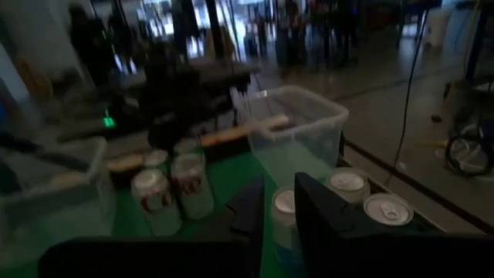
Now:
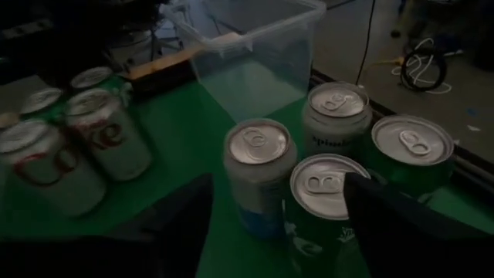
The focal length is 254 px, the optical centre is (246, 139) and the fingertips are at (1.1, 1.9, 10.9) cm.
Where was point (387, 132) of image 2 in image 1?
[374, 203]
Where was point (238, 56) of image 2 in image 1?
[284, 141]
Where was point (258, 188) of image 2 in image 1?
[290, 230]
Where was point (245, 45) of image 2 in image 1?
[290, 136]
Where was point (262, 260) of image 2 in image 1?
out of view
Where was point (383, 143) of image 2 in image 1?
[370, 209]
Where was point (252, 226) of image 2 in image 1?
[284, 261]
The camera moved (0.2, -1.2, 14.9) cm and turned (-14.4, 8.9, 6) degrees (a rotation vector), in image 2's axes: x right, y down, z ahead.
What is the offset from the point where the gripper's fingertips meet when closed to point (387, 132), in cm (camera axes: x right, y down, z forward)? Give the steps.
In image 1: (374, 203)
Lens distortion: small
With the camera's turn undone = (374, 203) rotated by (14.4, -8.9, -6) degrees = (328, 125)
Disparity in x = 328 - 387 = -59 px
Pixels from centre = 328 - 246 = 82 px
Depth = (focal length * move right - pixels from centre * move ahead) / disparity = (254 * 0.2 - 82 * 14.9) / (-59) = (50.8 - 1221.8) / (-59) = -1171 / (-59) = 19.8 cm
Right of the camera = (x - centre x) * depth / focal length = (387 - 246) * 19.8 / 254 = 11.0 cm
Down from the camera = (y - centre y) * depth / focal length = (132 - 139) * 19.8 / 254 = -0.5 cm
From the fingertips = (right, down, depth) - fingertips = (11.0, -0.5, 19.8) - (1.1, 1.9, 10.9) = (9.9, -2.4, 8.9) cm
Between the fingers? no
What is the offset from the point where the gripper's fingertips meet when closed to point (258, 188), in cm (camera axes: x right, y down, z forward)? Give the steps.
In image 1: (290, 230)
Lens distortion: small
With the camera's turn undone = (290, 230) rotated by (14.4, -8.9, -6) degrees = (254, 159)
Disparity in y = 159 - 188 = -29 px
Pixels from centre = 159 - 139 = 20 px
Depth = (focal length * move down - pixels from centre * move ahead) / disparity = (254 * (-1.2) - 20 * 14.9) / (-29) = (-304.8 - 298) / (-29) = -602.8 / (-29) = 20.8 cm
Right of the camera = (x - centre x) * depth / focal length = (258 - 246) * 20.8 / 254 = 1.0 cm
Down from the camera = (y - centre y) * depth / focal length = (188 - 139) * 20.8 / 254 = 4.0 cm
From the fingertips = (right, down, depth) - fingertips = (1.0, 4.0, 20.8) - (1.1, 1.9, 10.9) = (-0.1, 2.1, 9.9) cm
Between the fingers? no
